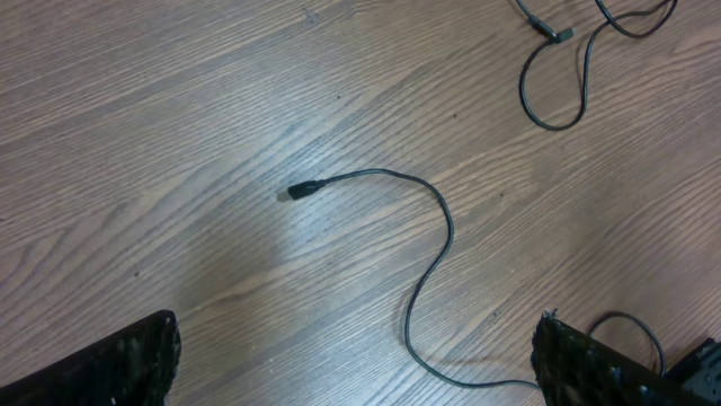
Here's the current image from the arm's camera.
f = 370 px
the small plug seen at (304, 190) sideways distance from gripper (cm) ... left 6.0
fingertips to the small plug seen at (304, 190) along approach axis (cm) ... 28.0
